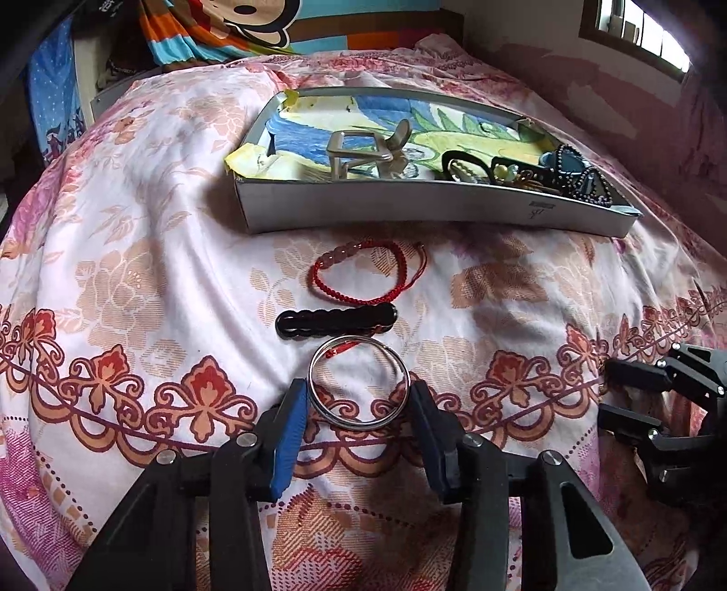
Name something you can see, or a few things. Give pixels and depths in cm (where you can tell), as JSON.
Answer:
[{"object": "red cord bracelet", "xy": [359, 272]}, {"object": "black hair clip", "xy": [336, 320], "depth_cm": 13.1}, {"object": "metal buckle", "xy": [364, 150]}, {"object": "flowered bedspread", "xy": [136, 282], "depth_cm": 10.2}, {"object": "silver bangle", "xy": [359, 382]}, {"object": "shallow grey tray", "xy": [409, 209], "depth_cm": 14.4}]

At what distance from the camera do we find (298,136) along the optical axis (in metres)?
0.212

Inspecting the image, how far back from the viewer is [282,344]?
0.119m

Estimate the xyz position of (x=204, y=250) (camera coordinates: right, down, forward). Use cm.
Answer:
(-7.3, -3.2, 11.6)

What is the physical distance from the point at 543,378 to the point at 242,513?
0.433 feet

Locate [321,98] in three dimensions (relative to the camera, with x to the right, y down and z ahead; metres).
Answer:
(-0.046, -0.266, 0.263)

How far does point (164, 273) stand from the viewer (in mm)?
101

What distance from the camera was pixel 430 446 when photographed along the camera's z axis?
0.082 meters

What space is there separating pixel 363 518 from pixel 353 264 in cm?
12.4

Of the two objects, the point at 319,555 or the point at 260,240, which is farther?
the point at 260,240

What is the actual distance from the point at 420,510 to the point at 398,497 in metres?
0.011

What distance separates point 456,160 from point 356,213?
11.0 centimetres

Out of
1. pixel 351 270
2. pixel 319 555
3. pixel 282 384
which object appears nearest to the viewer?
pixel 319 555

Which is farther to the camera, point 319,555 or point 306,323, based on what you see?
point 306,323

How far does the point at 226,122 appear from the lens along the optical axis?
0.580 ft

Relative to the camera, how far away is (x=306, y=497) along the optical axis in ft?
0.261

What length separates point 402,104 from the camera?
0.272 metres

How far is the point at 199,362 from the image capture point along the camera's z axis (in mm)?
94
